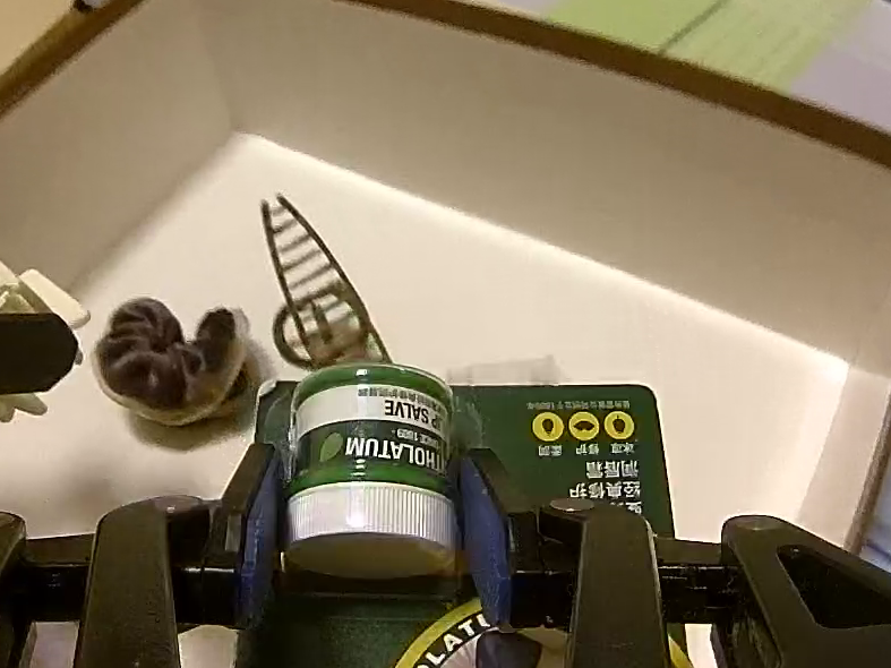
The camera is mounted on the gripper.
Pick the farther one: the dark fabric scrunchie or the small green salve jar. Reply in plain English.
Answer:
the dark fabric scrunchie
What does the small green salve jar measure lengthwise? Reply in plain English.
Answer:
Best guess, 0.036 metres.
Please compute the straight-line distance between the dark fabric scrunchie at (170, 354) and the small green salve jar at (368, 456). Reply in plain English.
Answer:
0.210 metres or so.
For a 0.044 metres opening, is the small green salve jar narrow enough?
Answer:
Yep
